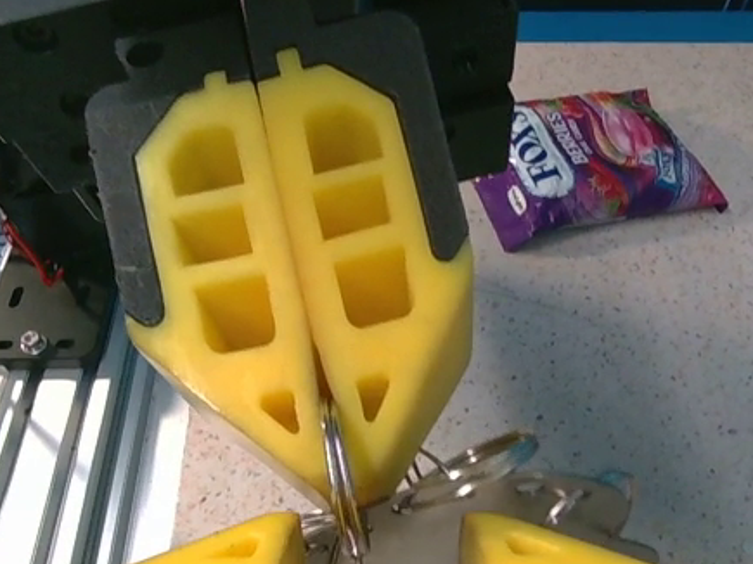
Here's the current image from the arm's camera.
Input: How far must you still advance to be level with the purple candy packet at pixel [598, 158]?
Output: Around 0.392 m.
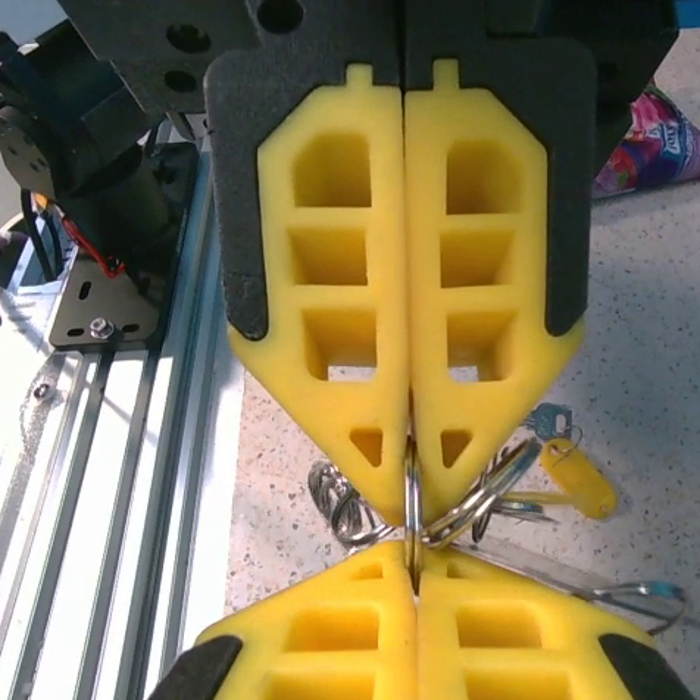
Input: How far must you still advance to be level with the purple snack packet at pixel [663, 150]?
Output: Around 0.377 m.
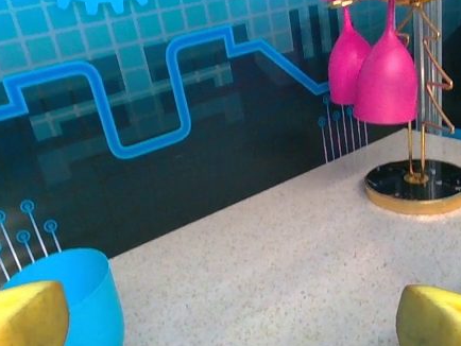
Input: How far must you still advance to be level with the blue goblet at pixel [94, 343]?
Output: Around 0.127 m.
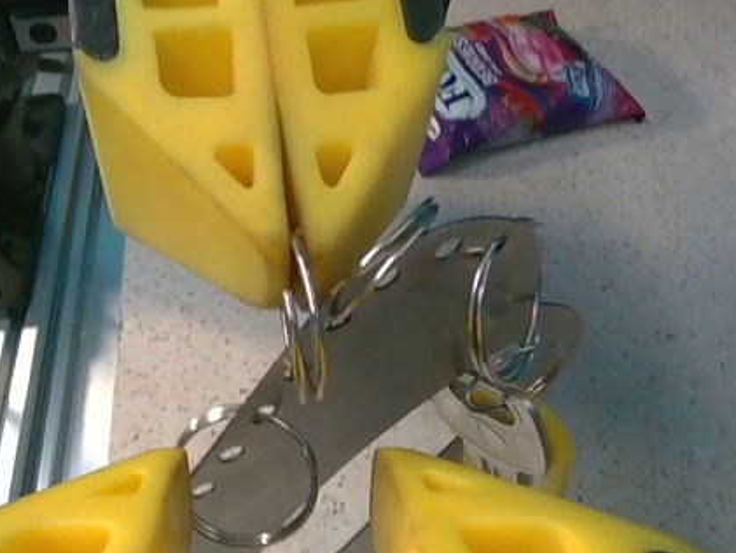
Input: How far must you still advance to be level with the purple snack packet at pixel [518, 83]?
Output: Around 0.394 m.
